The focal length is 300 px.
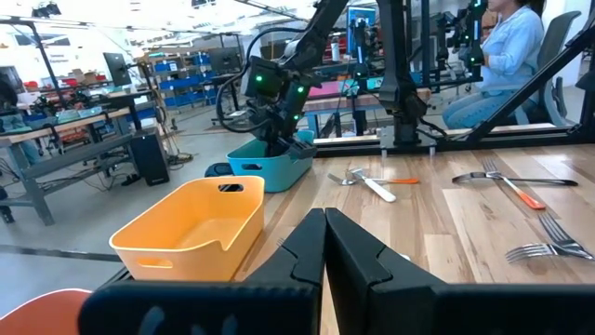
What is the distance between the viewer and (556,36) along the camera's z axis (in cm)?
154.3

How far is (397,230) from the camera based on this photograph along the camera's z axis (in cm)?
43.1

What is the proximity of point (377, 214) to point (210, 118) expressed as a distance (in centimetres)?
572.5

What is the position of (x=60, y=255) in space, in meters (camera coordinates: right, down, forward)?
(-1.807, 0.644, 2.256)

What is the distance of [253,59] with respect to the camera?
0.545 metres

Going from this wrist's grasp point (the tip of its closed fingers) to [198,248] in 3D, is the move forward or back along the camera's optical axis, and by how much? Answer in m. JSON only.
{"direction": "forward", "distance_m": 0.197}

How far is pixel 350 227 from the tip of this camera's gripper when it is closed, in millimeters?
23

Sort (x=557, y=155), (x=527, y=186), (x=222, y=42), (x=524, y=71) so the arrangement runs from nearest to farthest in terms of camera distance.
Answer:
(x=527, y=186) < (x=557, y=155) < (x=524, y=71) < (x=222, y=42)

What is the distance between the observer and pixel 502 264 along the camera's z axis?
335 millimetres

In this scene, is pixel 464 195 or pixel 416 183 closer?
pixel 464 195

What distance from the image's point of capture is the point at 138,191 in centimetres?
334.6

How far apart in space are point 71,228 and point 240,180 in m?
2.992

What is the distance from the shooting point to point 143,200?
3.055 m

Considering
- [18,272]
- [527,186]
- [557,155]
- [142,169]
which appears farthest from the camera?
[142,169]

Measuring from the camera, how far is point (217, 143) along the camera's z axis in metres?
4.818

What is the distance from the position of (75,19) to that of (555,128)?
210.65 inches

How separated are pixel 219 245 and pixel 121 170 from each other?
427.5 cm

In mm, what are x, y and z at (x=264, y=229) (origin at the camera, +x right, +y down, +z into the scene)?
(-56, 95, 487)

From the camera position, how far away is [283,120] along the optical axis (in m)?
0.591

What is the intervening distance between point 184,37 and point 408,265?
5.495m

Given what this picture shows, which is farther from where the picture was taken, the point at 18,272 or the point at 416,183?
the point at 18,272

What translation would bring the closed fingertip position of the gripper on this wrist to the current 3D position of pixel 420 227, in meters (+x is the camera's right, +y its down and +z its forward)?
(0.162, 0.062, 0.317)

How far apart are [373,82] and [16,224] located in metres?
3.609

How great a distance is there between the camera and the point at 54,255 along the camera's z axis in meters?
2.270

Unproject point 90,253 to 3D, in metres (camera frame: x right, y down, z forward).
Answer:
(-1.555, 0.620, 2.220)

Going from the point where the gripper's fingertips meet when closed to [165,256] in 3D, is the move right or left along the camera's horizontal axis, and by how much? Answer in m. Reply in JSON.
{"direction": "left", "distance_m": 0.147}
